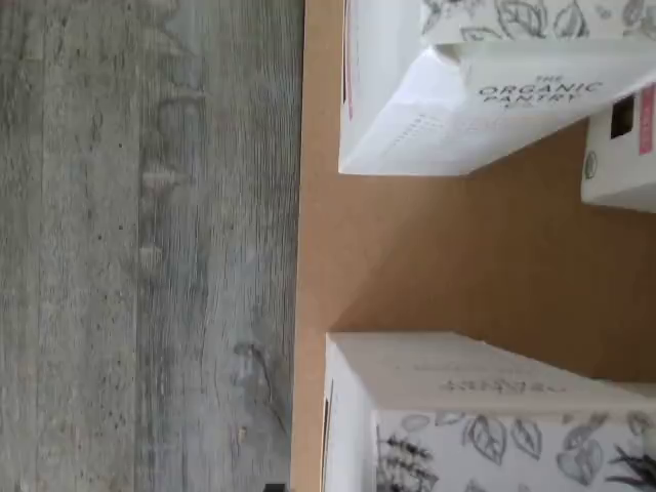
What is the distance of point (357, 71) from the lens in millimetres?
229

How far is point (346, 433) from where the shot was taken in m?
0.183

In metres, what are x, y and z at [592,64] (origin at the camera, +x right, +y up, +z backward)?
(0.056, 0.042, -0.137)

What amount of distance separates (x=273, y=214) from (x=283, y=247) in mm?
21

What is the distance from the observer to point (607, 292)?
1.039ft

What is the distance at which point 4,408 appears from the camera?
1.176 feet

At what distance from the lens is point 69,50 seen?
365 mm

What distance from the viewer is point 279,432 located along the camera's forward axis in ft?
1.239

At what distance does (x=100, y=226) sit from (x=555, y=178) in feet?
0.840

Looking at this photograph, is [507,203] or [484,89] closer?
[484,89]

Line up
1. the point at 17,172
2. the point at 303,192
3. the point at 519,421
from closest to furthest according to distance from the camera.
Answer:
the point at 519,421 → the point at 303,192 → the point at 17,172

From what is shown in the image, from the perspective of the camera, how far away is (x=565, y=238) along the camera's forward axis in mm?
316

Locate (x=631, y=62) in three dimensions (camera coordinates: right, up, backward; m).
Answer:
(0.064, 0.043, -0.136)

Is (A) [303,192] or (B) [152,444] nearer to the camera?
(A) [303,192]

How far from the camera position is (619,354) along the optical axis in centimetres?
31.7

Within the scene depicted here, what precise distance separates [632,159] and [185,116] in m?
0.246

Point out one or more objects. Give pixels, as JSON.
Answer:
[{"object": "pinkish strip", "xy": [647, 120]}]

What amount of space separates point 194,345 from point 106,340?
51mm
